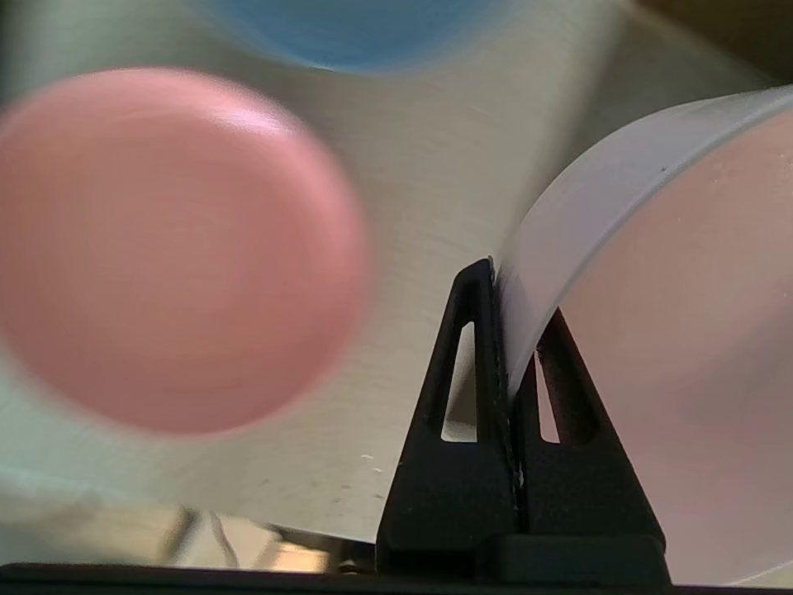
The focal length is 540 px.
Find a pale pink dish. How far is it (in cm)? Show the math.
Position in the image: (152, 234)
Endpoints: (34, 374), (286, 111)
Size in the image = sqrt((286 - 34)^2 + (374 - 111)^2) = 364 px
Actual size: about 20.2 cm
Distance from the camera = focal length * actual size / size in the image = 540 * 20.2 / 364 = 30.0 cm
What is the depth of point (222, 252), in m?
0.31
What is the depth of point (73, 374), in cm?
29.9
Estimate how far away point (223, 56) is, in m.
0.29
